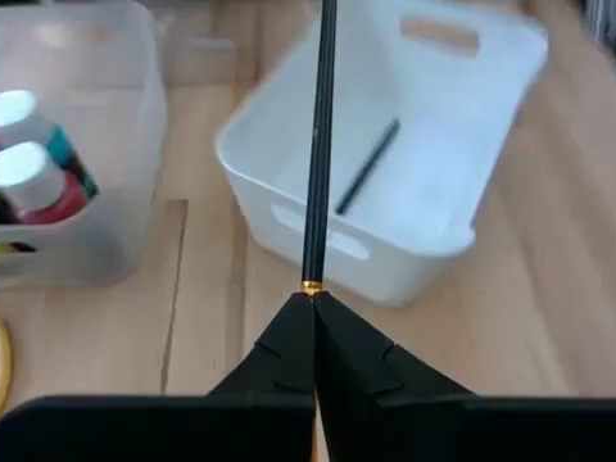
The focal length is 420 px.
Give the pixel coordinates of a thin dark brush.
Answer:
(317,141)

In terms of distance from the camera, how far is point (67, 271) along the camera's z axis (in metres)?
0.249

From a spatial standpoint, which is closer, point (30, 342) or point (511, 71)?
point (30, 342)

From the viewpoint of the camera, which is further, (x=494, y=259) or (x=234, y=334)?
(x=494, y=259)

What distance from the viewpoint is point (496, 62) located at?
0.964ft

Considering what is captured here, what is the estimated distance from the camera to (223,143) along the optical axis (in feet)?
0.746

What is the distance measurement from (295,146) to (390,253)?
0.492ft

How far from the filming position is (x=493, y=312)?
0.265 meters

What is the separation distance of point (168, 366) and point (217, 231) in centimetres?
9.7

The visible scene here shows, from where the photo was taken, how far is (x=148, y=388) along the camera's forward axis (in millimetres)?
233

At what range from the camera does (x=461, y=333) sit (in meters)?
0.258

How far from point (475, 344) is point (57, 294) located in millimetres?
267

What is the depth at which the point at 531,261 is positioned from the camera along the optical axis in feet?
0.935

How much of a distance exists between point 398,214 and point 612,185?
0.163m

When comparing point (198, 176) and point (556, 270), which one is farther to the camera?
point (198, 176)

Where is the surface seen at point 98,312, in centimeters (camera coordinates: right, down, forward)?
(-13.5, 5.2, 25.6)

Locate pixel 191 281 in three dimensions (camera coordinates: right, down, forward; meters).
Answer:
(-0.077, 0.034, 0.270)

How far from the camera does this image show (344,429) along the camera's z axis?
2.92 inches
